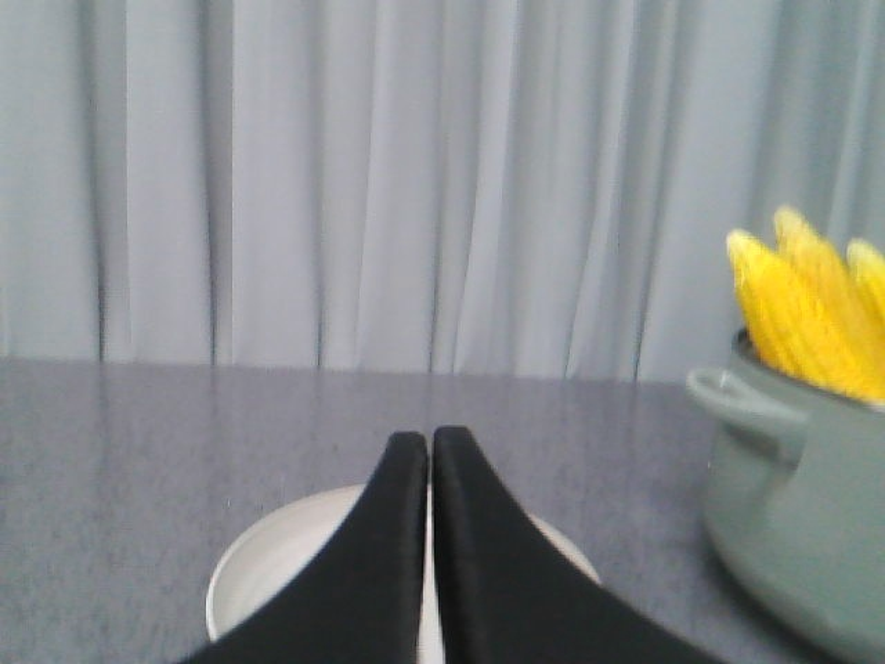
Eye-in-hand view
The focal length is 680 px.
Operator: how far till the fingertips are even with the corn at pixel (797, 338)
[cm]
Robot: 25.7
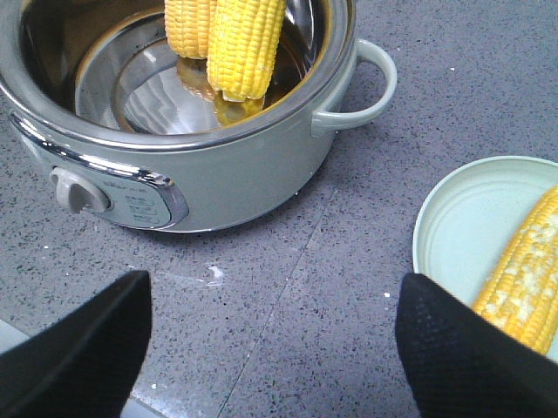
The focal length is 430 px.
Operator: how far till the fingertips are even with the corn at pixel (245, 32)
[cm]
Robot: 22.5
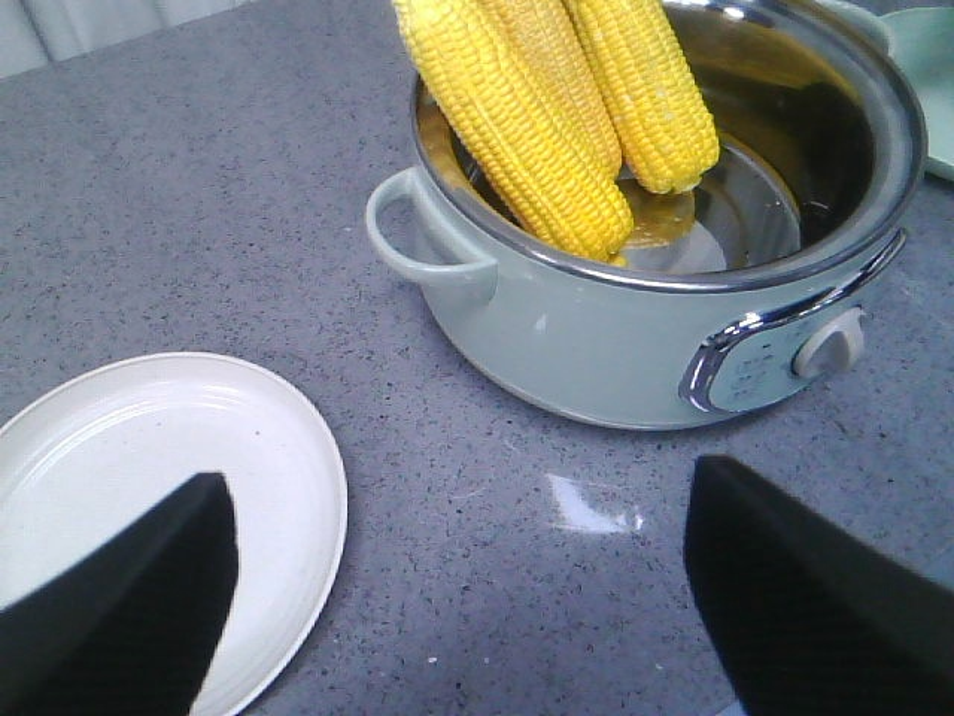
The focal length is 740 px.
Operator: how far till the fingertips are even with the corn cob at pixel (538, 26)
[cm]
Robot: 30.0
